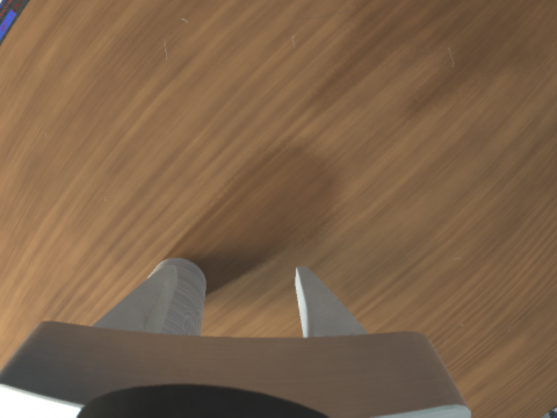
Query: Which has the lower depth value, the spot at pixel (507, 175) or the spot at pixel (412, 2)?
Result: the spot at pixel (412, 2)
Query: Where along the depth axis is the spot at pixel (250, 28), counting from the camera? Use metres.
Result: approx. 0.215 meters
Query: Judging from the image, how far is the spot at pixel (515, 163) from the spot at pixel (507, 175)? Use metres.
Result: approx. 0.014 meters
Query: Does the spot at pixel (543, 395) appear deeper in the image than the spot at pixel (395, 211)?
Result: yes
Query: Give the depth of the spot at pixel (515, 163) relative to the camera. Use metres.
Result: approx. 0.255 meters
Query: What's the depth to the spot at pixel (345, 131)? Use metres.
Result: approx. 0.242 meters
